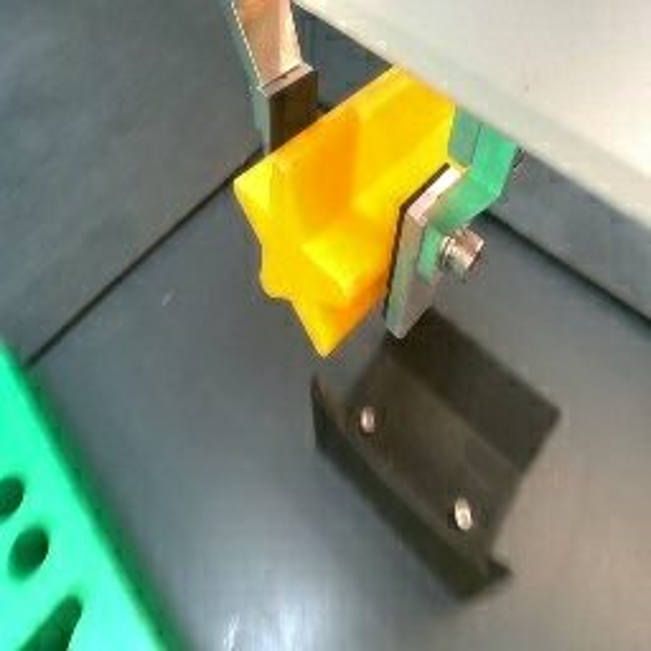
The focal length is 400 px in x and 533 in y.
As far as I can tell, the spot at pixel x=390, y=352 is 12 inches from the camera.
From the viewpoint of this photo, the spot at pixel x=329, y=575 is 10 inches away.
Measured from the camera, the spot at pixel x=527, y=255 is 14 inches away.
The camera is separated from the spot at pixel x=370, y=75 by 16 inches.
